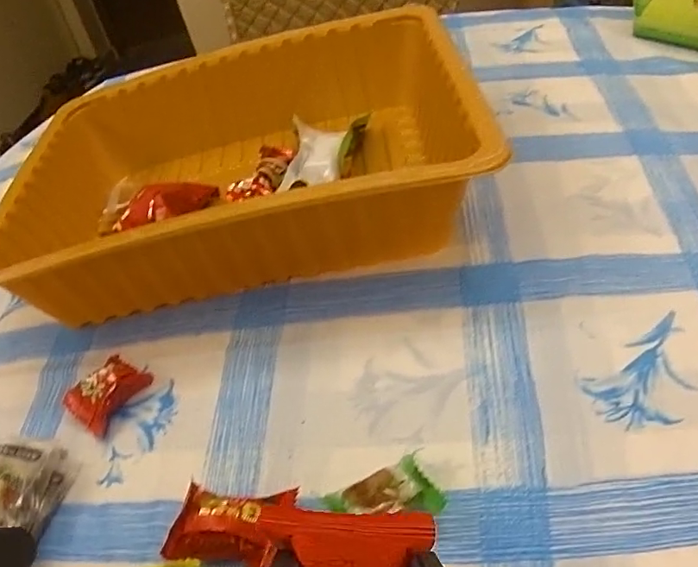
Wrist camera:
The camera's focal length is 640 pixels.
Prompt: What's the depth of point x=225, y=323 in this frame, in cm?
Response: 32.0 cm

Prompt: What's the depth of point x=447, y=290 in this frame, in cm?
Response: 30.5 cm

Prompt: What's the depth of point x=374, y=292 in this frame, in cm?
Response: 31.4 cm

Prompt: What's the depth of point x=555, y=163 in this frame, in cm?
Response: 36.6 cm

